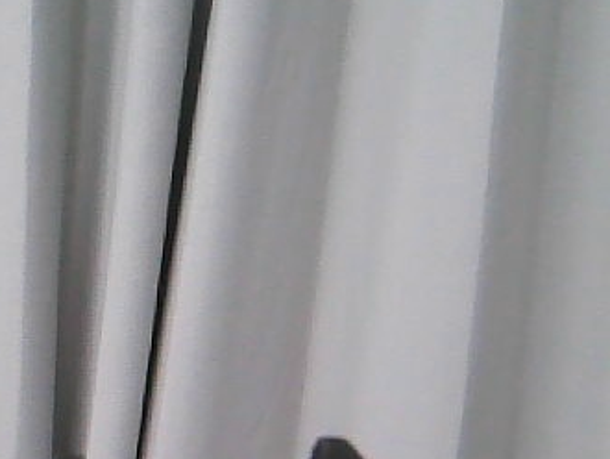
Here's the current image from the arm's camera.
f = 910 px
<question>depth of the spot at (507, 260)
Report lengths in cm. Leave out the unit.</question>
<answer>68.8</answer>
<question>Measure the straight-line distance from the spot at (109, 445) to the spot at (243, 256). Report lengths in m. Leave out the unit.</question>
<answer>0.168</answer>
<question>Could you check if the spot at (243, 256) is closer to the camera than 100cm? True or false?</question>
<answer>true</answer>
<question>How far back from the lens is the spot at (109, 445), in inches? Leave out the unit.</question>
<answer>25.4</answer>
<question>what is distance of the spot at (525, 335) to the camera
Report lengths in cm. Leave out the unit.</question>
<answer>71.8</answer>
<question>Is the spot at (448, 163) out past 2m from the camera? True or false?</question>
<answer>false</answer>
